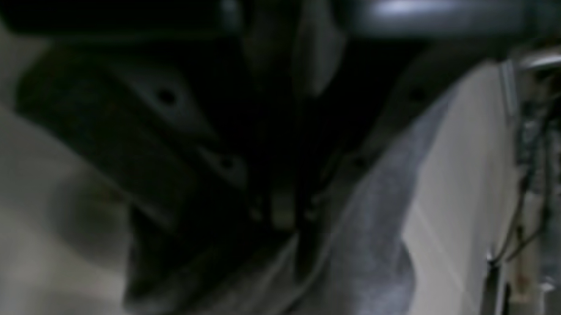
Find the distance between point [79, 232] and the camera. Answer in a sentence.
Point [79, 232] is at a depth of 113 millimetres.
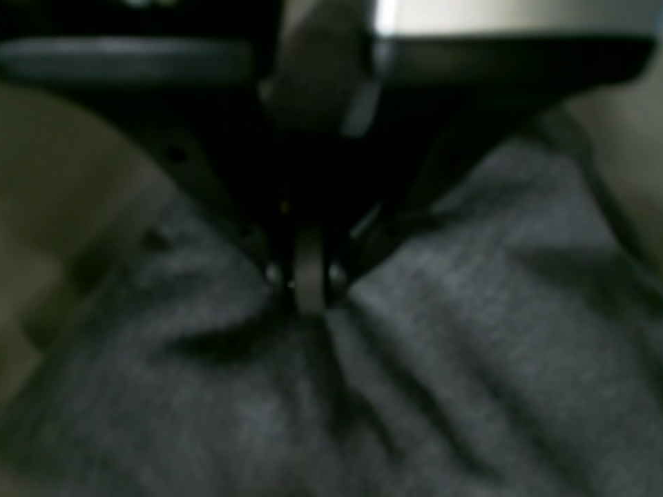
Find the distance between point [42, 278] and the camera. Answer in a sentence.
Point [42, 278] is at a depth of 122 millimetres.
